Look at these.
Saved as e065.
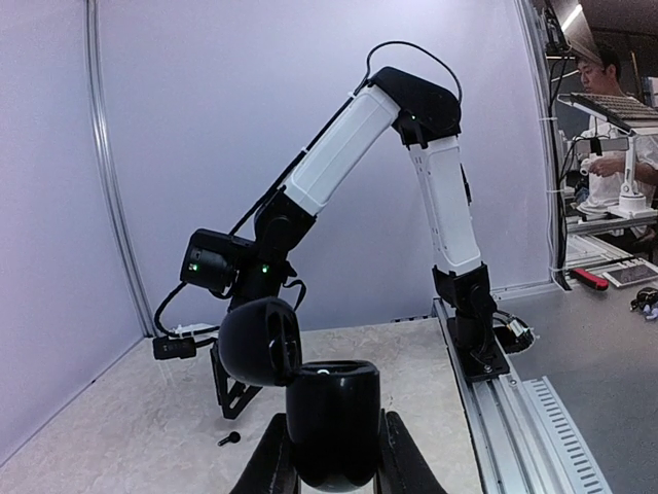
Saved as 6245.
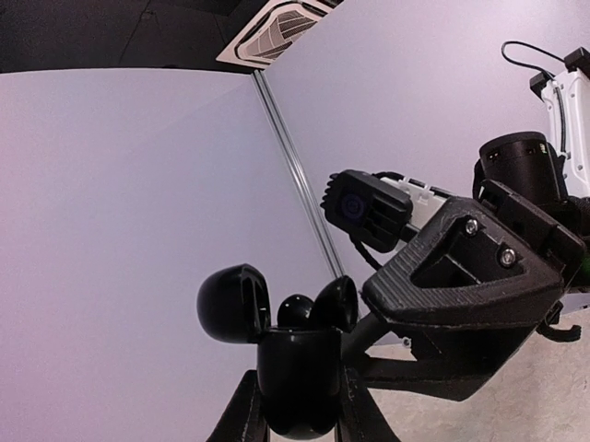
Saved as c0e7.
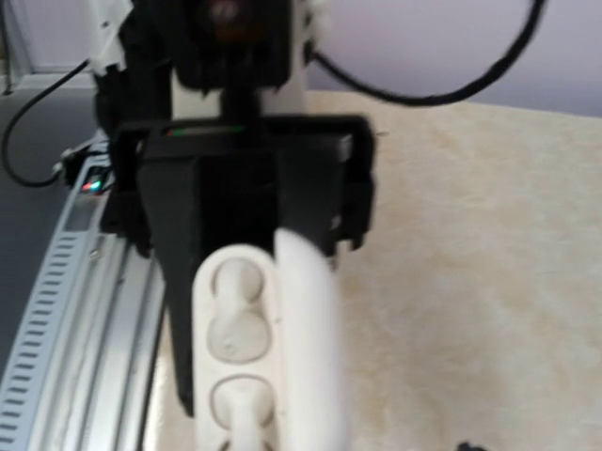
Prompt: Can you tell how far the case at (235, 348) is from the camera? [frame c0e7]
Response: 115 millimetres

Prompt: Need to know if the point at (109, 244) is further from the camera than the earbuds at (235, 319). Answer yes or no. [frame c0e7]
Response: yes

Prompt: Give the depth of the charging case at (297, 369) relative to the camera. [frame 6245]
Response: 75 millimetres

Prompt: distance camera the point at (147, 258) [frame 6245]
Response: 624 millimetres

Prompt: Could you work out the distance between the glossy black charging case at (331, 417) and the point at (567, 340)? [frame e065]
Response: 588 millimetres

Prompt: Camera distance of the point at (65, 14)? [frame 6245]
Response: 1730 millimetres

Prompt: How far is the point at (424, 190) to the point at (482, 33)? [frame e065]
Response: 428 millimetres

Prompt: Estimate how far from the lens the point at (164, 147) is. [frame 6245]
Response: 728 millimetres

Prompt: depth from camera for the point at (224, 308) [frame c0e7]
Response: 119 millimetres

